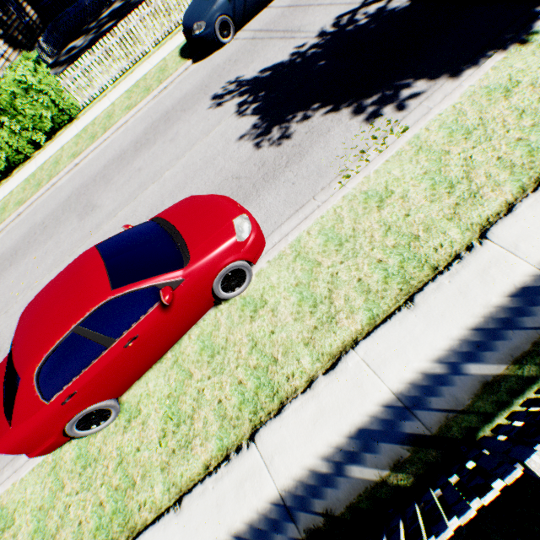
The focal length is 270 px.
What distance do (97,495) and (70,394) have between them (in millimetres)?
1675

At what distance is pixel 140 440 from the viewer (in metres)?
4.10

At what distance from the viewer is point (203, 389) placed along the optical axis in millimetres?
4074

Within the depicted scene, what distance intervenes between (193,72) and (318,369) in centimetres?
1060

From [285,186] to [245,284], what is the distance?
2256mm

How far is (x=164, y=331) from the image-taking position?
396 cm

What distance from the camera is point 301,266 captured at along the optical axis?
171 inches

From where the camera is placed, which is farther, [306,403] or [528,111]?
[528,111]

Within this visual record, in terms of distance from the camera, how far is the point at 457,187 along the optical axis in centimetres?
394

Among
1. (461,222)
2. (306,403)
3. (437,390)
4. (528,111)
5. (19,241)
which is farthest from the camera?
(19,241)

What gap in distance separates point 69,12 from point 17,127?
16803 mm

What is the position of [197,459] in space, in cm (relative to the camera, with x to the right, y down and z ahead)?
(-99, 258, 367)

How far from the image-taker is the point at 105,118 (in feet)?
34.1

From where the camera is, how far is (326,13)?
7.73 meters

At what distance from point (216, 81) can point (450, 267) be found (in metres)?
8.70

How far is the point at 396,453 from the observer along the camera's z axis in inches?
115

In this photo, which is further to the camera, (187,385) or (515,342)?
(187,385)

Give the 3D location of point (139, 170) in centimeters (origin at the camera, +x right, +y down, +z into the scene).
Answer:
(-380, -292, 788)

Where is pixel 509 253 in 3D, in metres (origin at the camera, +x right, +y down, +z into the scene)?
(2.96, -0.20, 3.34)

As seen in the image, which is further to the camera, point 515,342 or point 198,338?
point 198,338

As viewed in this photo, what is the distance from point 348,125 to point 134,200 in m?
5.65

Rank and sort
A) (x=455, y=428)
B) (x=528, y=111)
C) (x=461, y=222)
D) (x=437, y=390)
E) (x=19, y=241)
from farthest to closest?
(x=19, y=241)
(x=528, y=111)
(x=461, y=222)
(x=437, y=390)
(x=455, y=428)

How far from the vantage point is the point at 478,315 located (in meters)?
3.18
